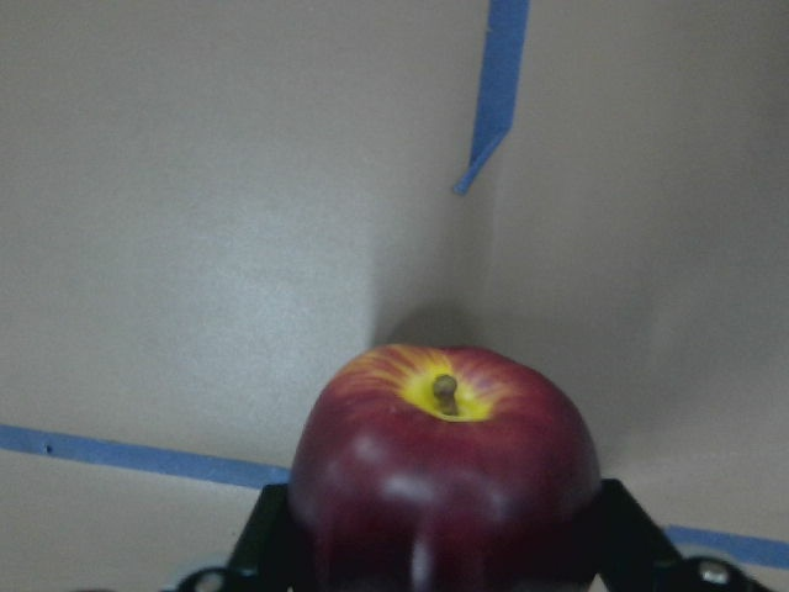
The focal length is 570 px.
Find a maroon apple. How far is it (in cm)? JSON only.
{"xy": [445, 474], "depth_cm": 11.2}
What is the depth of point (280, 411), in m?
0.182
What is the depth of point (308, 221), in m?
0.165
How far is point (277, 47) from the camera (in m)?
0.153
